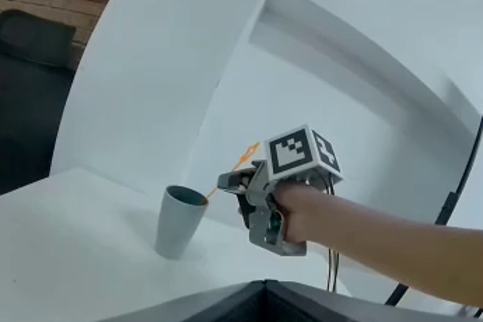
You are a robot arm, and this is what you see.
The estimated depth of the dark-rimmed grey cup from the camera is 338 mm.
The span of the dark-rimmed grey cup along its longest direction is 133 mm.
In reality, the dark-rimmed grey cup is 67 mm wide.
